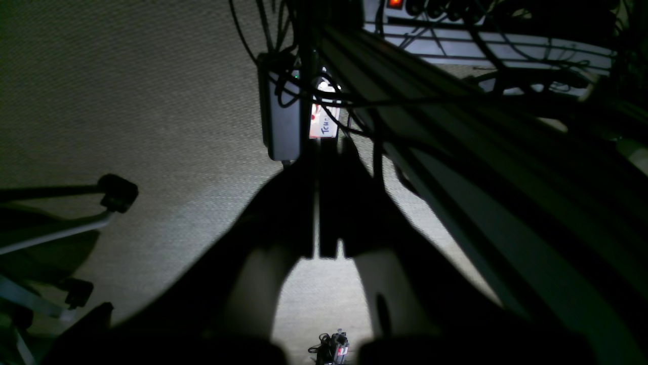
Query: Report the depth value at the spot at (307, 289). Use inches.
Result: It's about 40.1 in away.
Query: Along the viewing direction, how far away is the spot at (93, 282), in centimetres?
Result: Somewhere near 81.9 cm.
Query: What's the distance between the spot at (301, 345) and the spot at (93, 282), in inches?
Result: Close to 33.4 in.
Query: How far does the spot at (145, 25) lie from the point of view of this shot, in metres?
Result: Maybe 0.497 m.
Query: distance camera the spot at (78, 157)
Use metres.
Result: Around 0.608 m.
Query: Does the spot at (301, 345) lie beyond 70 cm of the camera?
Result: yes
